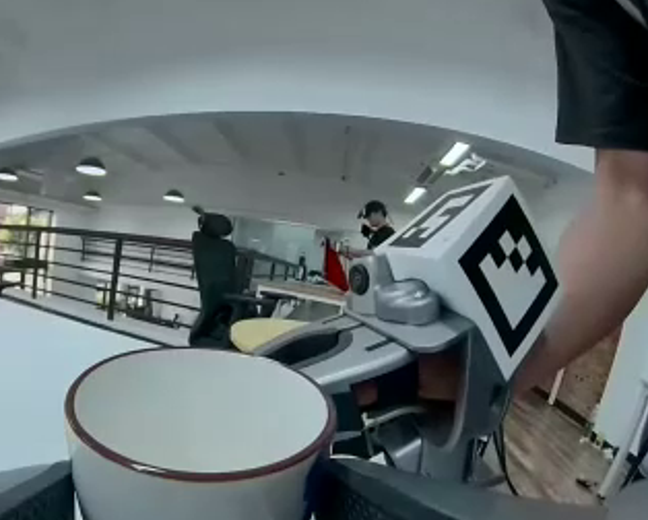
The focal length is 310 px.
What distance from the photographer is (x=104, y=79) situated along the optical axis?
2671mm

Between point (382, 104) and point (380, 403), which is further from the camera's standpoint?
point (382, 104)

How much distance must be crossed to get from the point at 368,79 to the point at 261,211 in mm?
3204

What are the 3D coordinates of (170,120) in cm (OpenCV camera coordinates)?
(-141.2, -145.7, 278.3)

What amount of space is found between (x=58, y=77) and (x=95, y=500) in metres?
4.614

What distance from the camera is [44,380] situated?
0.196m

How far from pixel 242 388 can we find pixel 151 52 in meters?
3.772

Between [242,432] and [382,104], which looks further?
[382,104]

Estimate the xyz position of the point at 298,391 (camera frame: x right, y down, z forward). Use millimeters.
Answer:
(-6, 38, 86)

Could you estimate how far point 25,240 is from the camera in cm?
301.4

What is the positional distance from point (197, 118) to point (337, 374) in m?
3.240

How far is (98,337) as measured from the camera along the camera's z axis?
347 mm

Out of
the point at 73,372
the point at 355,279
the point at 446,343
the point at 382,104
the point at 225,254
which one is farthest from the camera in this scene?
the point at 382,104

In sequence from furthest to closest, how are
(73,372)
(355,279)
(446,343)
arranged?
(73,372) > (355,279) > (446,343)

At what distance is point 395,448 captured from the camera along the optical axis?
0.149 metres

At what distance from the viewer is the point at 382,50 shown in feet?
8.703

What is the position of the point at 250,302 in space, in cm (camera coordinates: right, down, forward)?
(-34.2, 20.0, 146.9)

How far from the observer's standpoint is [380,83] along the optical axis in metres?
2.639

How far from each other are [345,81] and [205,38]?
1.414m

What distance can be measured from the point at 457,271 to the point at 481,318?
0.023 meters

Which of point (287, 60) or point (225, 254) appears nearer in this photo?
point (225, 254)

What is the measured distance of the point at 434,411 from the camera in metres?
0.158

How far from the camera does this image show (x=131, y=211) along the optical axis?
4671 mm
